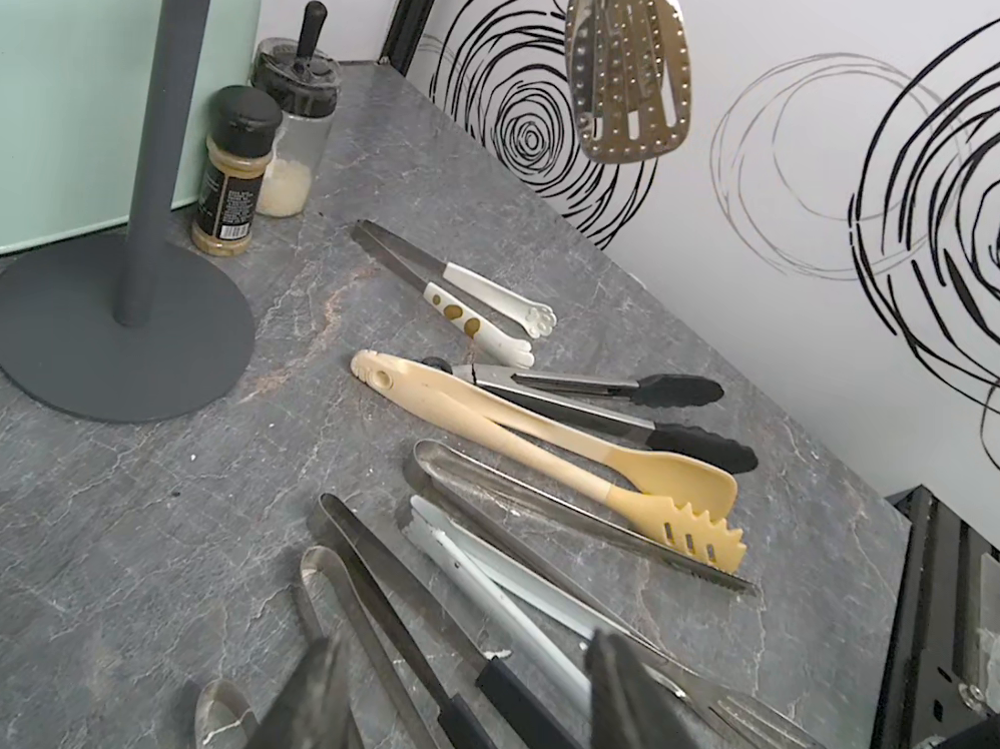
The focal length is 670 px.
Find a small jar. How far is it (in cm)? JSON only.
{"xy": [239, 138], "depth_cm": 40.8}
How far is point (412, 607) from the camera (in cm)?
33.2
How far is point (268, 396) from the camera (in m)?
0.398
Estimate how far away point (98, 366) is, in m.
0.360
